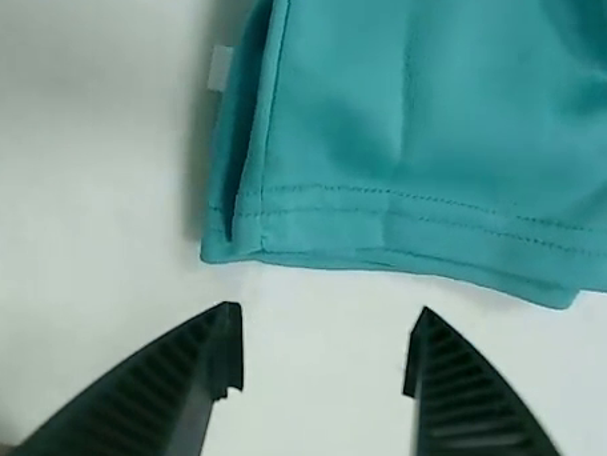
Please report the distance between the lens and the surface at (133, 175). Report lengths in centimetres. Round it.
18
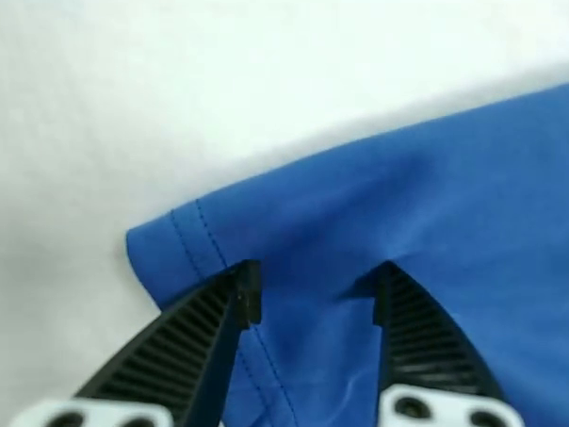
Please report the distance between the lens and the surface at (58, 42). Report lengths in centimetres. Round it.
11
